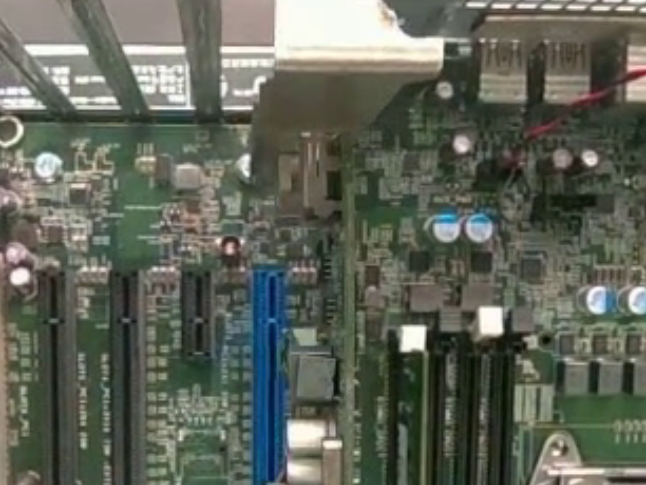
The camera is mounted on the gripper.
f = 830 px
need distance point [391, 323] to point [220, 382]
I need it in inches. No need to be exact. 2 inches
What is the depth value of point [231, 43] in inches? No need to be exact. 7 inches
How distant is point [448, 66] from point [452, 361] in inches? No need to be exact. 3 inches
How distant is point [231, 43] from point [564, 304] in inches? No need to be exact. 5 inches
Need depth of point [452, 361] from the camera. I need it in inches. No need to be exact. 10 inches
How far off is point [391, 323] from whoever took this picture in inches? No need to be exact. 10 inches
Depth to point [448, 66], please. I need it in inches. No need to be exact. 10 inches
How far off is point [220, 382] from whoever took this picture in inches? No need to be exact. 9 inches
